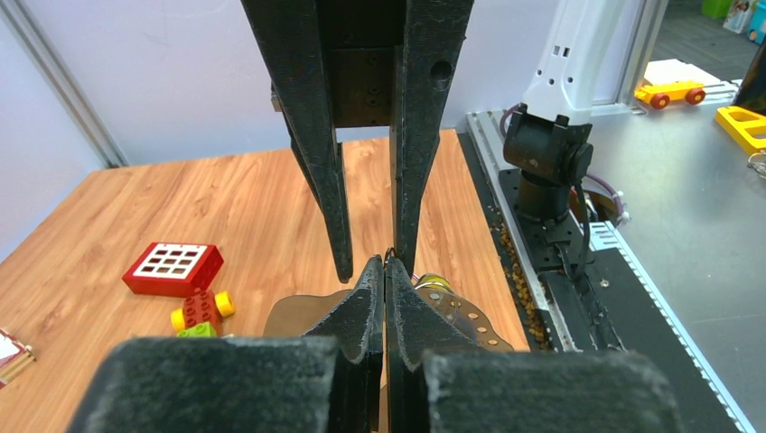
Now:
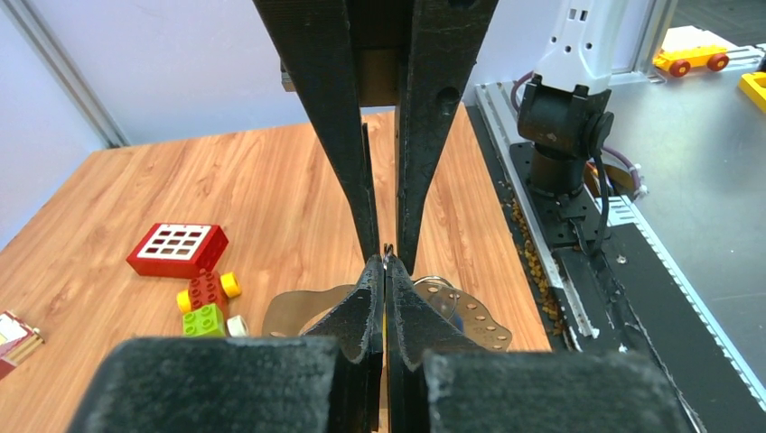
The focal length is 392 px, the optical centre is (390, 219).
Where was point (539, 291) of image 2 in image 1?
[526, 313]
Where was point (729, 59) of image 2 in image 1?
[705, 94]
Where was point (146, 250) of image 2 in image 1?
[142, 269]
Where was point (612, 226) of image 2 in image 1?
[596, 251]
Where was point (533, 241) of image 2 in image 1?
[520, 264]
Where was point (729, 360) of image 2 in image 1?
[707, 381]
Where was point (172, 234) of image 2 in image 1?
[168, 253]
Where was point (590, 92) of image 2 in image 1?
[570, 122]
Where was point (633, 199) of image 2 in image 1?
[616, 225]
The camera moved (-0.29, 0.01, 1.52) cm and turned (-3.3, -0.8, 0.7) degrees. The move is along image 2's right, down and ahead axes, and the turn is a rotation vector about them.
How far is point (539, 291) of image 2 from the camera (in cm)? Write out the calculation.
Same point in image 1: (526, 313)
Lens distortion: small
With the camera's turn undone = (526, 313) rotated by (3.3, 0.8, -0.7) degrees = (531, 288)
Disparity in x = 531 - 539 = -8 px, too small to triangulate
Depth by eye ~ 41.8 cm
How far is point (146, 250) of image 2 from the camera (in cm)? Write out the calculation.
Same point in image 1: (142, 269)
Lens distortion: small
With the camera's turn undone = (142, 269) rotated by (3.3, 0.8, -0.7) degrees = (151, 249)
Disparity in x = 151 - 146 = 5 px, too small to triangulate
Depth by eye ~ 46.9 cm
